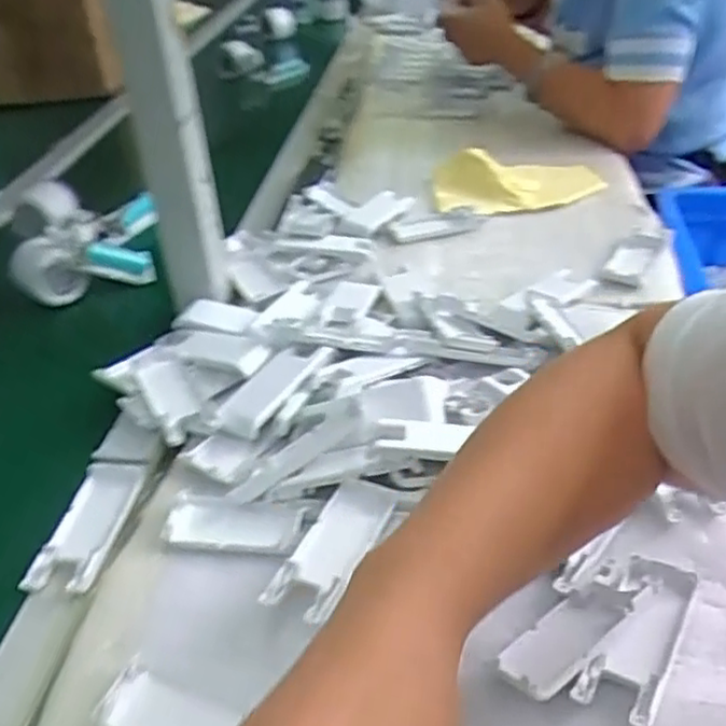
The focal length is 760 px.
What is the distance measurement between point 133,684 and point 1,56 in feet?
3.898

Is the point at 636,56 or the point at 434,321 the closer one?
the point at 434,321

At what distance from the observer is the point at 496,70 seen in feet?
3.734

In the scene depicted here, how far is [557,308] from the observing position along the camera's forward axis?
0.655 m

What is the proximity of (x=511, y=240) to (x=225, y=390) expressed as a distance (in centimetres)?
37.9

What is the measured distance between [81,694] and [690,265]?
0.698 meters

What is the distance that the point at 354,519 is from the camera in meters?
0.479

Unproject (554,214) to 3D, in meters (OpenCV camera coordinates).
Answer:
(0.210, -0.162, 0.837)

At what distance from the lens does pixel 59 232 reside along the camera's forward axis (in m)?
0.725

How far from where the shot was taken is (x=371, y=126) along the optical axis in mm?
1079

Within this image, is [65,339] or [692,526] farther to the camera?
[65,339]

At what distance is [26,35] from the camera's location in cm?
119.8

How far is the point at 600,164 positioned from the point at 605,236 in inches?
6.48

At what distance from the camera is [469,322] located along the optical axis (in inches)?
25.15

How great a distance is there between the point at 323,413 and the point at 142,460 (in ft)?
0.439

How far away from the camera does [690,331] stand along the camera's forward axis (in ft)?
1.067

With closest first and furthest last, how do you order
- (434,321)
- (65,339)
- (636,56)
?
(434,321) < (65,339) < (636,56)

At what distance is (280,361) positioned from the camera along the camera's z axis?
0.601 metres

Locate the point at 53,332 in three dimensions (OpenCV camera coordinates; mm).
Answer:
(-323, -32, 797)

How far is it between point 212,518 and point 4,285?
17.41 inches

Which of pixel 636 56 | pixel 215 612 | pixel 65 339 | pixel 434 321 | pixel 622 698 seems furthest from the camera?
pixel 636 56

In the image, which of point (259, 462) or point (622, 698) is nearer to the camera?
point (622, 698)

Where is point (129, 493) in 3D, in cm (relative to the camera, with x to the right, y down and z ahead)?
(-16.1, 9.0, 52.6)
